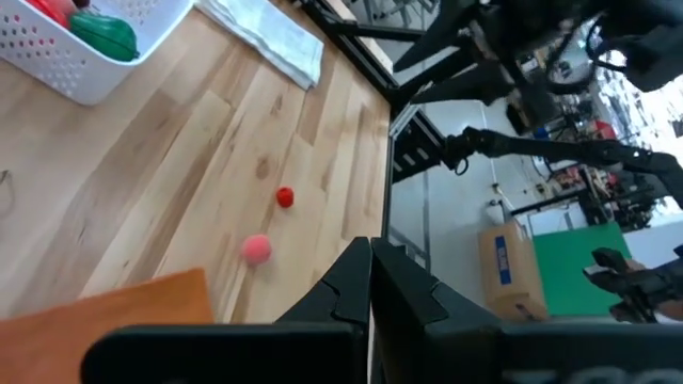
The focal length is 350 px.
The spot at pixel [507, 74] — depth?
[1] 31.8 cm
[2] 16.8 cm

1

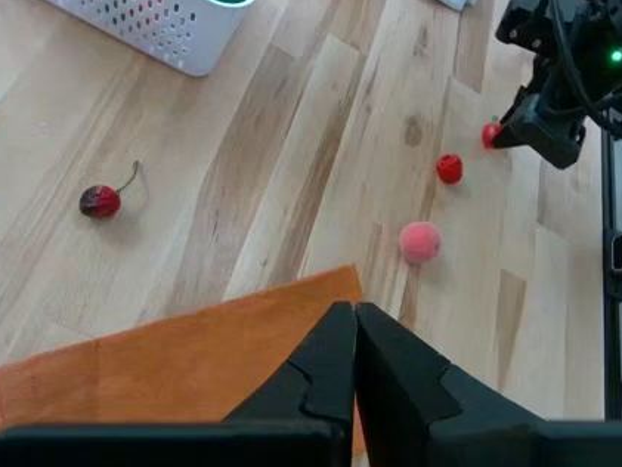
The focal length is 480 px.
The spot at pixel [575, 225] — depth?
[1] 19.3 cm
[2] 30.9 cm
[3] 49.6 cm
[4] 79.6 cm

3

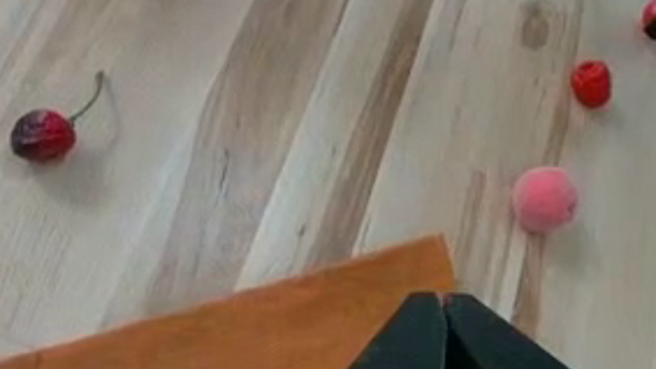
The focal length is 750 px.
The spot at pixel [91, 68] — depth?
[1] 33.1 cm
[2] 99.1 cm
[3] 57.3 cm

1

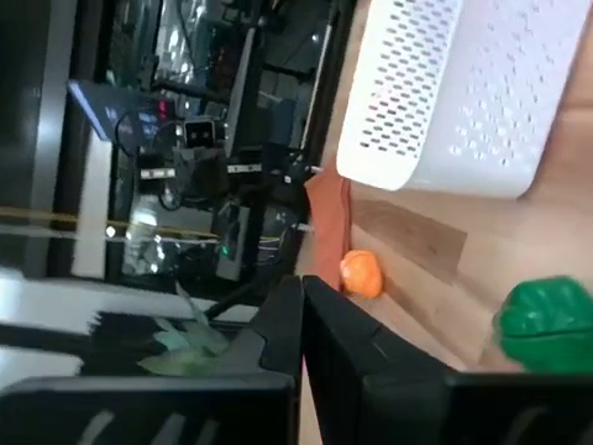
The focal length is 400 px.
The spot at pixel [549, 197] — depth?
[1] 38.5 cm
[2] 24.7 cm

2

